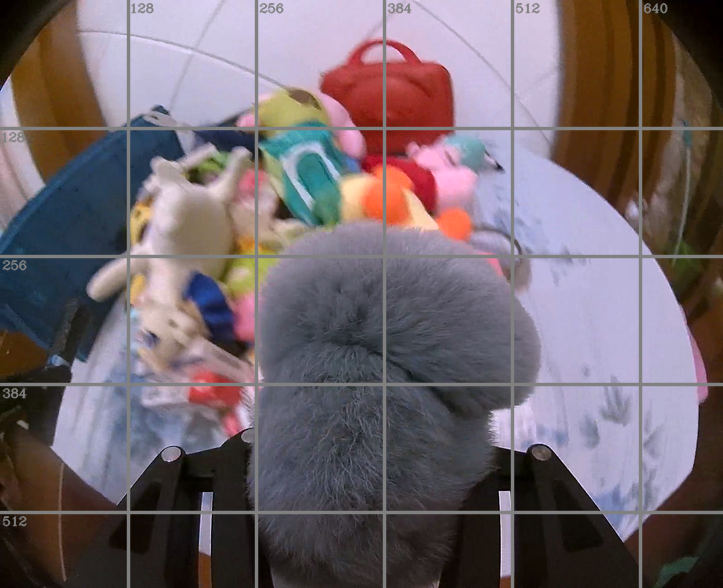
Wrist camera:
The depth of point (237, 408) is 8.1 inches.
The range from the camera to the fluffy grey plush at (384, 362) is 2.4 inches.
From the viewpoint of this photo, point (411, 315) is 2.4 inches away.
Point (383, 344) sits 2.4 inches from the camera.
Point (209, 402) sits 7.5 inches from the camera.
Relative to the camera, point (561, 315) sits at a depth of 9.3 inches.
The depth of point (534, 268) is 11.0 inches.
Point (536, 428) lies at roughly 6.9 inches from the camera.
